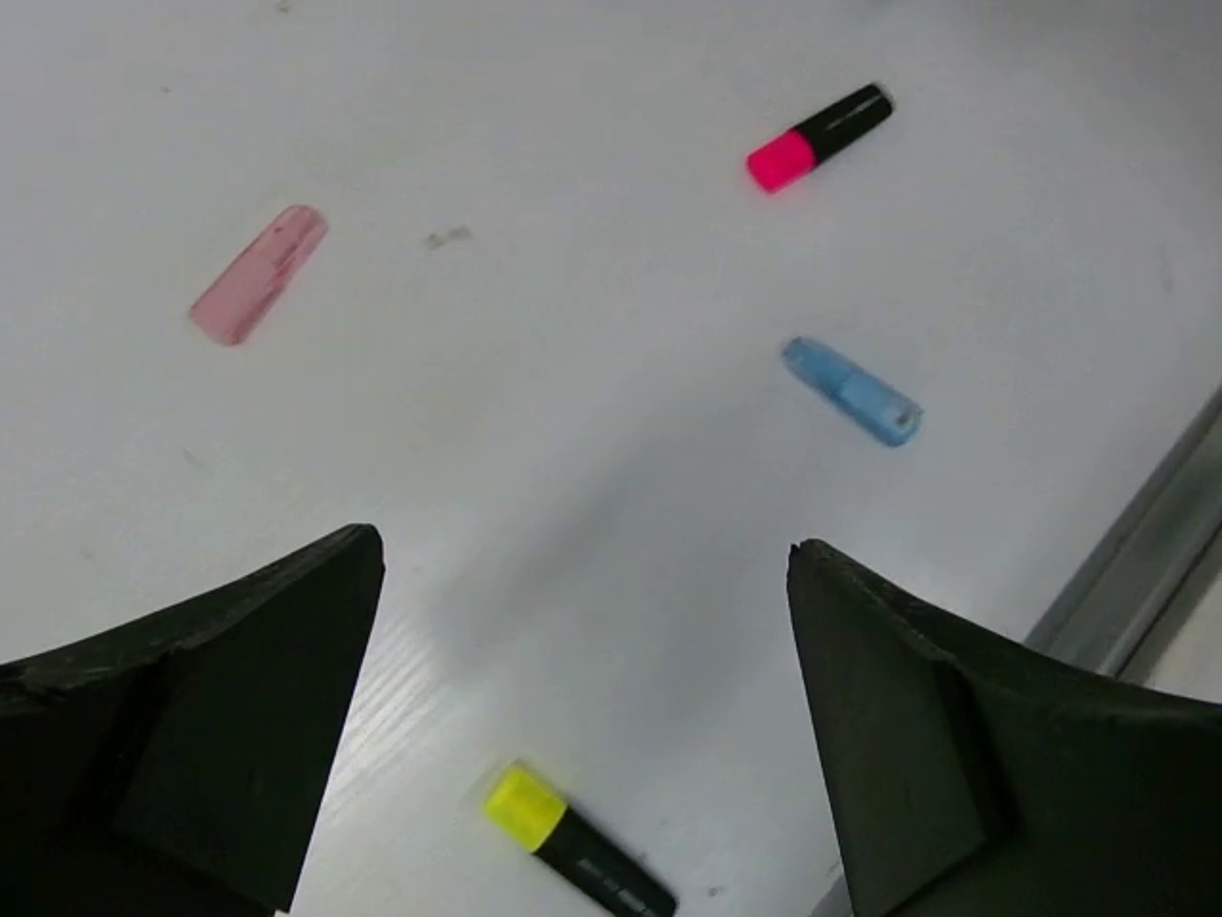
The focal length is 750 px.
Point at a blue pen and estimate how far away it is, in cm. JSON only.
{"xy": [888, 415], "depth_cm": 41.6}
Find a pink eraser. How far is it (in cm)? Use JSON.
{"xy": [239, 297], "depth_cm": 38.3}
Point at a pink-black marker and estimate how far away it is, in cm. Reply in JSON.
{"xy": [808, 144], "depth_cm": 43.8}
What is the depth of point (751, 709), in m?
0.39
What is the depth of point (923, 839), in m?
0.09
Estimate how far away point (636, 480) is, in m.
0.40
